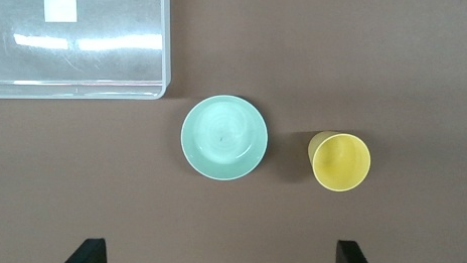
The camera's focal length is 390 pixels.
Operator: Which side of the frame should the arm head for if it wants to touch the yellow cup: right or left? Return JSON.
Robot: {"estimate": "right"}
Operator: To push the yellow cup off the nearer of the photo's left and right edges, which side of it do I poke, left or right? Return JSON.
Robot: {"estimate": "left"}
